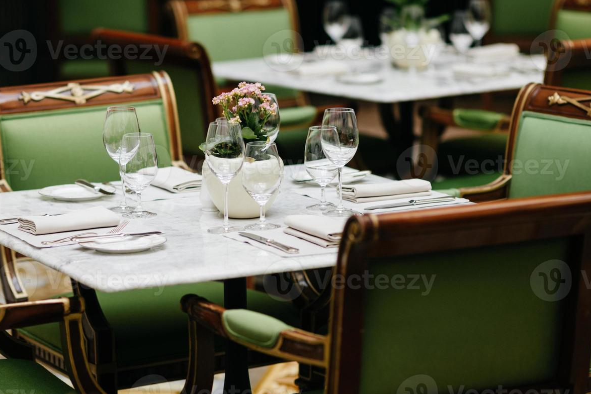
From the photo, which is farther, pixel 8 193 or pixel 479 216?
pixel 8 193

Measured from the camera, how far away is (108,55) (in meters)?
6.49

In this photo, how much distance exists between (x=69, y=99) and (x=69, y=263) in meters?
1.75

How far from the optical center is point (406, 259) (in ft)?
8.47

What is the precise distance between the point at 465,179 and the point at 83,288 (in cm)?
243

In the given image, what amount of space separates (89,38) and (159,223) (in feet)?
20.5

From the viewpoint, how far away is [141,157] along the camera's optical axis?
3.72 metres

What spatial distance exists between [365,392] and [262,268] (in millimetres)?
473

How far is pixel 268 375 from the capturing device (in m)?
5.64

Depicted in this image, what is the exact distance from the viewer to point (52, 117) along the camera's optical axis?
4791 millimetres

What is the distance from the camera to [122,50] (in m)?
6.48

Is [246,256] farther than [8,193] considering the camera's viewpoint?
No

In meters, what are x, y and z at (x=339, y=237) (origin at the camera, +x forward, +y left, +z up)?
(3.31, -0.08, -0.08)

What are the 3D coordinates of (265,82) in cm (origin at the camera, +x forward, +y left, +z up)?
(702, 12, 45)

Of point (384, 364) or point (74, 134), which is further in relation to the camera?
point (74, 134)

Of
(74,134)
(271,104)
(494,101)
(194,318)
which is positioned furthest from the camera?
(494,101)

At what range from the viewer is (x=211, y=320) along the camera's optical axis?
304 cm

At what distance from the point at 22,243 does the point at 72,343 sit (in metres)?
0.22

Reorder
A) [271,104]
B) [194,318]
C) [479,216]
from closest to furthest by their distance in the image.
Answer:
[479,216] → [194,318] → [271,104]

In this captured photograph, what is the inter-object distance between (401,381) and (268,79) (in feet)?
14.2

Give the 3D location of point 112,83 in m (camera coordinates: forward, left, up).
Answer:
(4.99, 0.51, 0.32)

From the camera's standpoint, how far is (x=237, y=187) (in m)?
3.66

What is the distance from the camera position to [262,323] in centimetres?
285
